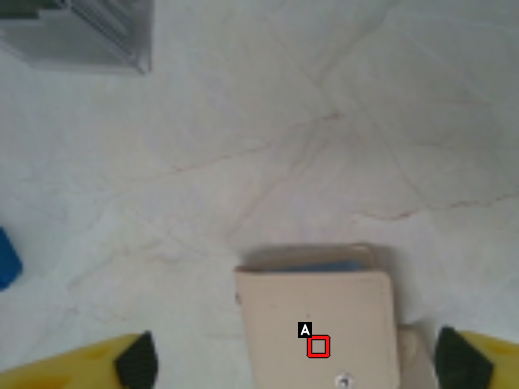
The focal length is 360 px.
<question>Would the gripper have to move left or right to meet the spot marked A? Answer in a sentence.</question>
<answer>Pretty sure it's right.</answer>
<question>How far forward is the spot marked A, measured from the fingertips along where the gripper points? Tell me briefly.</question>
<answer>2.2 in forward.</answer>
